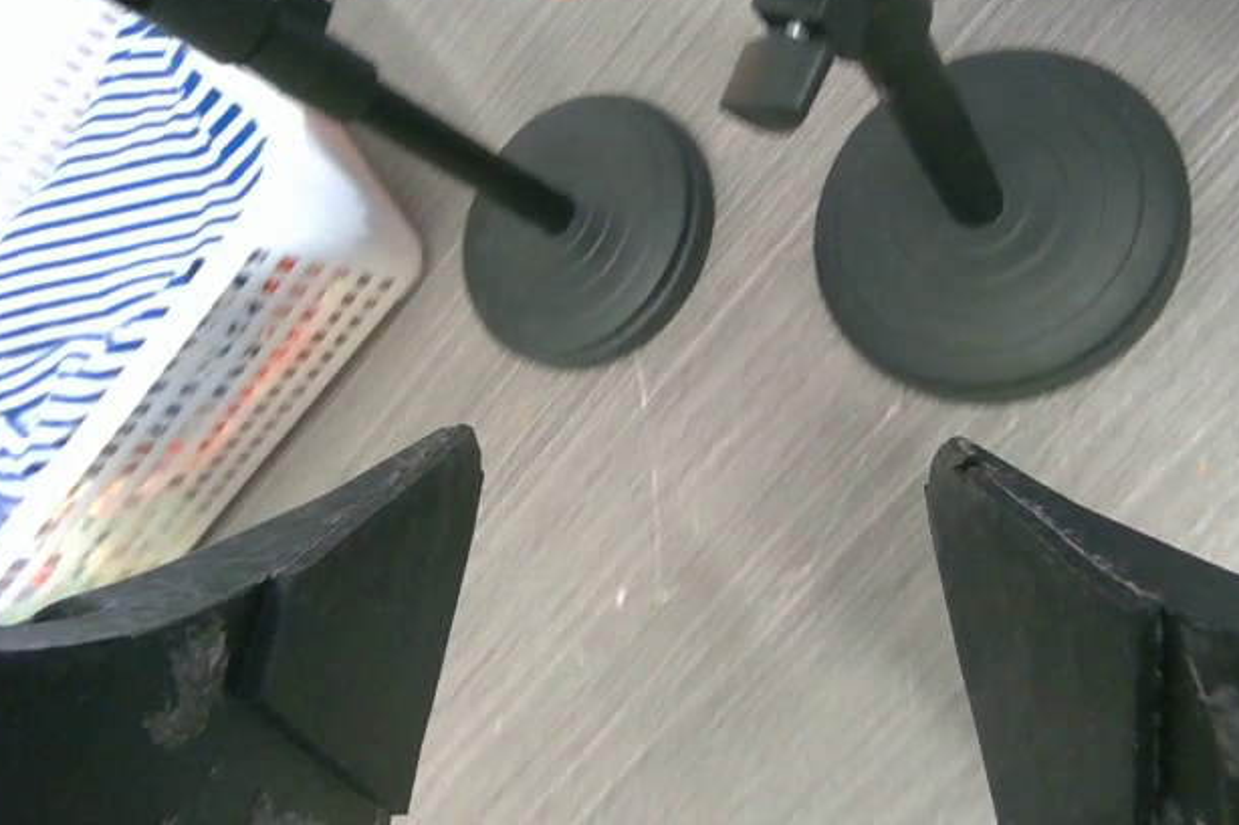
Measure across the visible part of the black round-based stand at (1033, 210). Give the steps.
Physical span ~ 10.8 cm
Endpoints: (840, 325), (1167, 131)
Span in the image = sqrt((1167 - 840)**2 + (325 - 131)**2) = 380 px
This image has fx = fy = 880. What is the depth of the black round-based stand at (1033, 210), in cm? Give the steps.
Distance = focal length * physical span / span in the image = 880 * 10.8 / 380 = 25.0 cm
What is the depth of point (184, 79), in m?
0.379
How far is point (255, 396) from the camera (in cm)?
35.9
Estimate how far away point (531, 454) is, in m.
0.339
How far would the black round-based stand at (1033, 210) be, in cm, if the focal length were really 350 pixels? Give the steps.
Distance = focal length * physical span / span in the image = 350 * 10.8 / 380 = 9.9 cm
